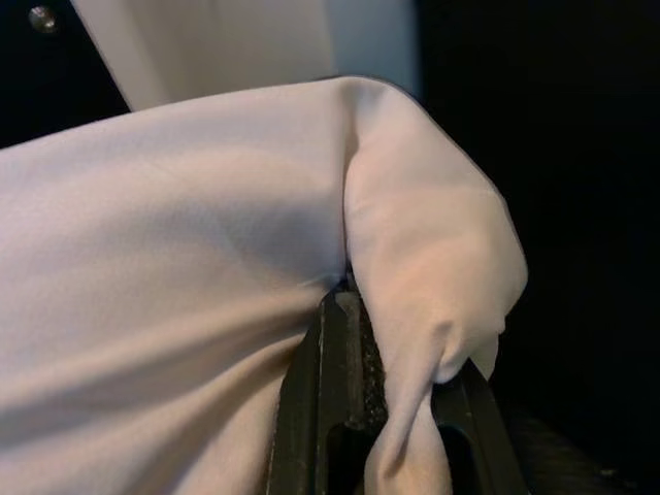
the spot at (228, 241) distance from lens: 9.2 centimeters
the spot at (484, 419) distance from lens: 6.4 centimeters
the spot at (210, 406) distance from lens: 7.6 centimeters
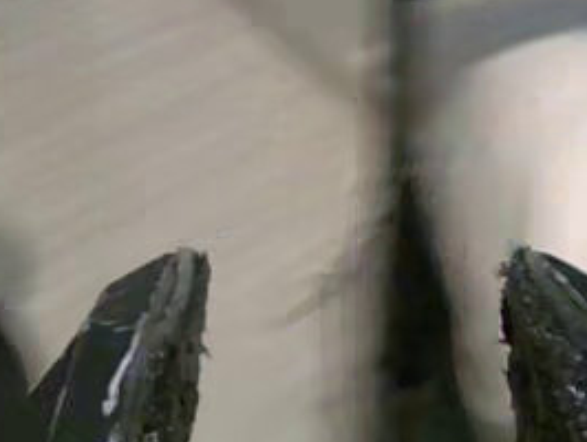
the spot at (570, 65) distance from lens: 47.0 centimeters
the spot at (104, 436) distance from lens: 7.9 centimeters
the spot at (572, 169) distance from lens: 42.1 centimeters
